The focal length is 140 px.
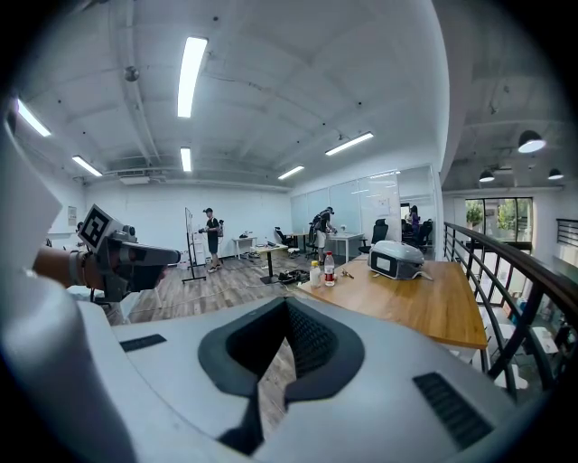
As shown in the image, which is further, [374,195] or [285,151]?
[285,151]

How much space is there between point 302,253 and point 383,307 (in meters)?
4.692

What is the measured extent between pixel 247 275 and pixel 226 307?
1402 millimetres

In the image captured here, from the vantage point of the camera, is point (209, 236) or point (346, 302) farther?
point (209, 236)

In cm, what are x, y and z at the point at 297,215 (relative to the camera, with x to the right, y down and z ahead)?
(41.8, -65.9, 609.8)

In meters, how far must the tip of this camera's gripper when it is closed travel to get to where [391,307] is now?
0.725

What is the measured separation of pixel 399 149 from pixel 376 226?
2137 mm

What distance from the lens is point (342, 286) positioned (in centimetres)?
83.2

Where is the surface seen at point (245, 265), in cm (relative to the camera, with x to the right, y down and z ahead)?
(-137.2, 111.8, 417.9)

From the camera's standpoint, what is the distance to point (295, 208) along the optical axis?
243.22 inches

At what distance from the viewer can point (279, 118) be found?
291.9 cm

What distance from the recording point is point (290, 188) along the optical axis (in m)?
6.238

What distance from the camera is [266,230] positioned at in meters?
5.943

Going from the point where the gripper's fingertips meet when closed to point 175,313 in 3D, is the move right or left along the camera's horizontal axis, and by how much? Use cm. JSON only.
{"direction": "left", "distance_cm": 172.4}

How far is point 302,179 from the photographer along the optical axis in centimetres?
577.8

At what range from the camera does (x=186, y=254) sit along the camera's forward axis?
386.8 cm

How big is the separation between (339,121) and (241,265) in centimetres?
496.9

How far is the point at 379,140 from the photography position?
2.989m

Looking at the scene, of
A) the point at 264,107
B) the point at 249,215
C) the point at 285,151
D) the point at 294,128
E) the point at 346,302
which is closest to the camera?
the point at 346,302

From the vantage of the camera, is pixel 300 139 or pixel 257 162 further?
pixel 257 162

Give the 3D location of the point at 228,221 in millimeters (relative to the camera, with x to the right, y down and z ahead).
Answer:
(-2359, -362, 5097)

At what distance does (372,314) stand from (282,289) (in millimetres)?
2110

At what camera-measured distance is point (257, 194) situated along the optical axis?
5.799 m

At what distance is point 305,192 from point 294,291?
434.6 centimetres

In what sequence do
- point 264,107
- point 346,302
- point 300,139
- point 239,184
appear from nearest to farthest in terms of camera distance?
point 346,302, point 264,107, point 300,139, point 239,184

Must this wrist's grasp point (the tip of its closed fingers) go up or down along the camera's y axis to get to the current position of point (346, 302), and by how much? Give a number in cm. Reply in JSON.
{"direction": "down", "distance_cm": 33.1}

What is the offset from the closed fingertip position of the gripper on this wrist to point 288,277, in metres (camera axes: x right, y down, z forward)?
(0.013, 0.912, 2.624)
